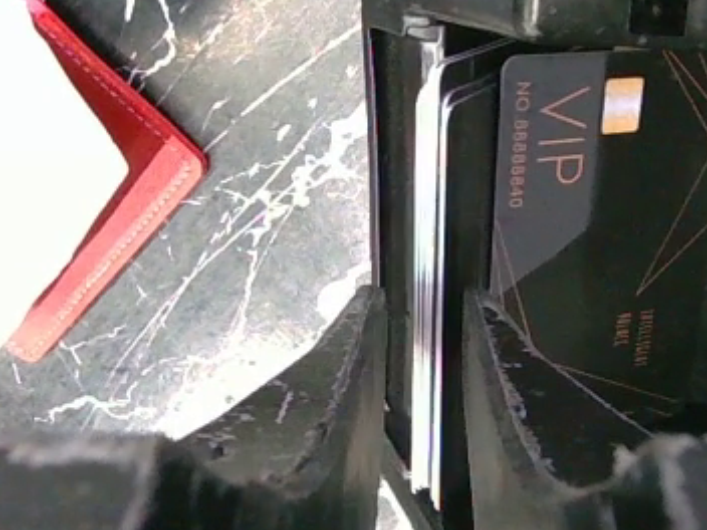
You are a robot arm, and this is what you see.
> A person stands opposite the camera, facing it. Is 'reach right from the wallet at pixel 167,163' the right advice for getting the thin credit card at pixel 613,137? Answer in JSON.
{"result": "no"}
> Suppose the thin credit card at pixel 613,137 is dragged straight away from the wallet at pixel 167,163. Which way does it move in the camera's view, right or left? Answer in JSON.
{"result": "right"}
